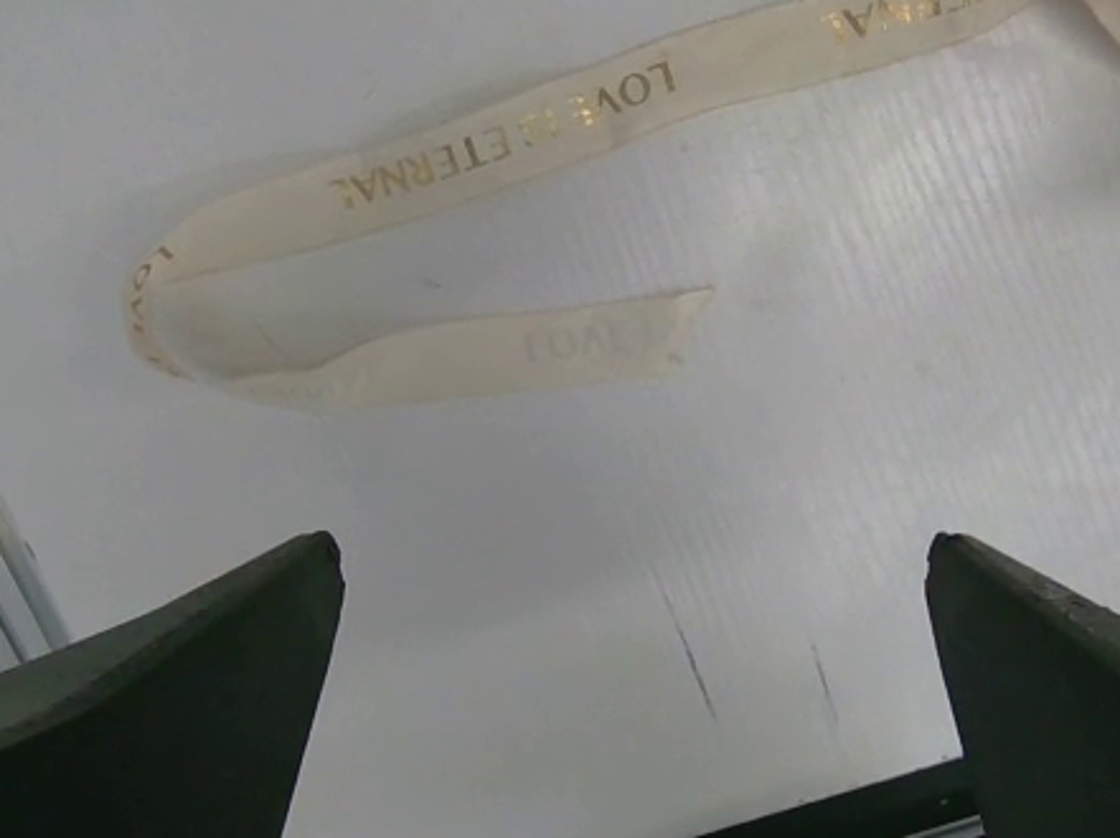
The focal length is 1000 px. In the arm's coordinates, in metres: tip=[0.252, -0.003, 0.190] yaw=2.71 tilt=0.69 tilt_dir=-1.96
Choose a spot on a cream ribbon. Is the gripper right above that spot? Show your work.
Cream ribbon: pixel (783, 46)
Spot straight below the gripper: (658, 391)
Gap right in the picture ≈ 0.037 m
Gap up in the picture ≈ 0.104 m
Picture right, in the arm's axes = (cos(yaw), sin(yaw)) = (cos(2.71), sin(2.71)) = (-0.908, 0.418)
Picture up, in the arm's axes = (-sin(yaw), cos(yaw)) = (-0.418, -0.908)
Move = gap right × picture right + gap up × picture up = 0.037 × (-0.908, 0.418) + 0.104 × (-0.418, -0.908) = (-0.077, -0.079) m
New position = tip + move = (0.252, -0.003) + (-0.077, -0.079) = (0.175, -0.082) m
Distance to move = √((-0.077)² + (-0.079)²) = 0.110 m
Lined up (within 0.02 m)? 0.110 ≥ 0.02, so no
